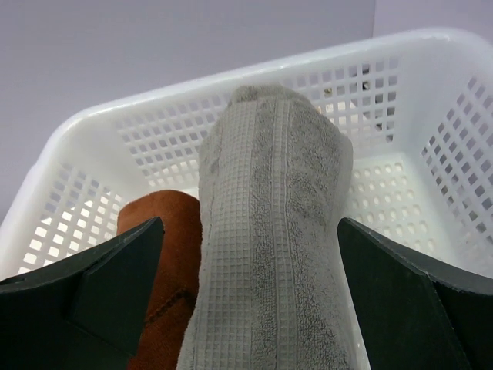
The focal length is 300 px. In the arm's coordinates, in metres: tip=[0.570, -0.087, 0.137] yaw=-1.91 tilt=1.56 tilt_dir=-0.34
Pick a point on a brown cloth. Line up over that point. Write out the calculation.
Brown cloth: at (175, 289)
Going straight down, the gripper lands at: (258, 244)
Error right in the picture ≈ -0.065 m
Error up in the picture ≈ -0.006 m
Picture right, in the arm's axes = (cos(yaw), sin(yaw)) = (cos(-1.91), sin(-1.91)) = (-0.333, -0.943)
Picture up, in the arm's axes = (-sin(yaw), cos(yaw)) = (0.943, -0.333)
Move = error right * picture right + error up * picture up = -0.065 * (-0.333, -0.943) + (-0.006) * (0.943, -0.333) = (0.016, 0.063) m
New position = tip + move = (0.570, -0.087) + (0.016, 0.063) = (0.586, -0.024) m
Length of the move = sqrt(0.016^2 + 0.063^2) = 0.065 m
Lined up before moving (within 0.02 m)? 0.065 >= 0.02, so no
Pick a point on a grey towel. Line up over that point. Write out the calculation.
Grey towel: at (276, 161)
Going straight down, the gripper lands at: (258, 244)
Error right in the picture ≈ 0.013 m
Error up in the picture ≈ 0.053 m
Picture right, in the arm's axes = (cos(yaw), sin(yaw)) = (cos(-1.91), sin(-1.91)) = (-0.333, -0.943)
Picture up, in the arm's axes = (-sin(yaw), cos(yaw)) = (0.943, -0.333)
Move = error right * picture right + error up * picture up = 0.013 * (-0.333, -0.943) + 0.053 * (0.943, -0.333) = (0.046, -0.030) m
New position = tip + move = (0.570, -0.087) + (0.046, -0.030) = (0.616, -0.117) m
Length of the move = sqrt(0.046^2 + (-0.030)^2) = 0.055 m
Lined up before moving (within 0.02 m)? 0.055 >= 0.02, so no
